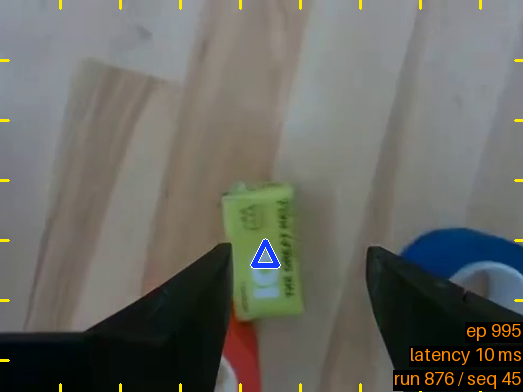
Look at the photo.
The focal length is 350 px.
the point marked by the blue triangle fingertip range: 3 cm
